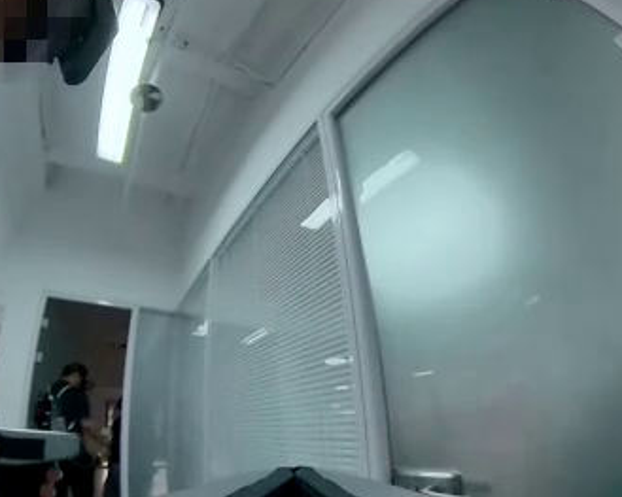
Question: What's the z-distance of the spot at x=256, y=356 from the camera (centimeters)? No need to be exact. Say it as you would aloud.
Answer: One hundred five centimetres

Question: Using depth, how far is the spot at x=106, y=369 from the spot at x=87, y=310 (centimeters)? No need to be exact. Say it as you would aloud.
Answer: Fifty-eight centimetres

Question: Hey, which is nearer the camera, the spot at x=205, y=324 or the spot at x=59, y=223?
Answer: The spot at x=205, y=324

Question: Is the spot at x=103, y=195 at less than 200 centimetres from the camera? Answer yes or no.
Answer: No

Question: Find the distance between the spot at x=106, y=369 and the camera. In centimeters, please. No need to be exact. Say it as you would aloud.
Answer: One hundred ninety-six centimetres

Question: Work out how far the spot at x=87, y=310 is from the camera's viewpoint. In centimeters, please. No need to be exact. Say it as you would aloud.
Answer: Two hundred thirteen centimetres

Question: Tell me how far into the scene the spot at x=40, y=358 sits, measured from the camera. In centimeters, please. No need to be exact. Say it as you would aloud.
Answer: One hundred seventy-one centimetres

